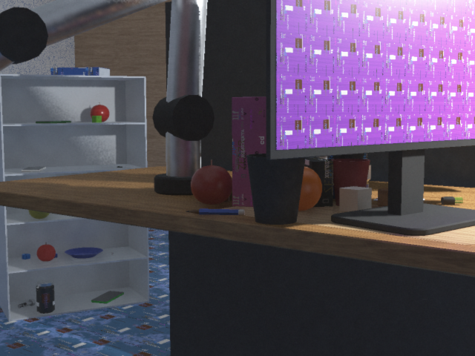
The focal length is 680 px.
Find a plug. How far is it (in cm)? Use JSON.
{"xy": [450, 200], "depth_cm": 119.0}
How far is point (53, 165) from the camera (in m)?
2.876
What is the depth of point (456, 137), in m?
1.077
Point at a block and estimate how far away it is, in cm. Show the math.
Position in the image: (355, 198)
Edges: (339, 198), (371, 198)
Span in pixels = 371 - 339 = 32 px
Real span: about 5.2 cm
Distance = focal length * real span / span in pixels = 680 * 5.2 / 32 = 110.5 cm
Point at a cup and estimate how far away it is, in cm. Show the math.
Position in the image: (349, 174)
Edges: (333, 182), (367, 178)
Span in pixels = sqrt((367 - 333)^2 + (182 - 178)^2) = 34 px
Real span: about 5.8 cm
Distance = focal length * real span / span in pixels = 680 * 5.8 / 34 = 116.0 cm
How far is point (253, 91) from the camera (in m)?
1.844
